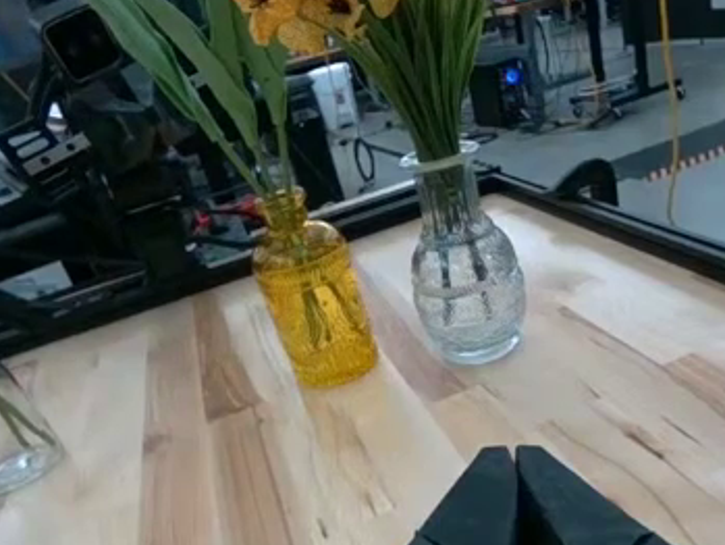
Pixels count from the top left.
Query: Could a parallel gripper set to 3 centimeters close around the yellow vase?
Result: No.
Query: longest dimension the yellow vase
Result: 13.2 centimeters.
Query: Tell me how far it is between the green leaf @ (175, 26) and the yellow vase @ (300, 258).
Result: 14.5 centimeters.
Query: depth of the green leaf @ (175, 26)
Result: 34.6 centimeters.
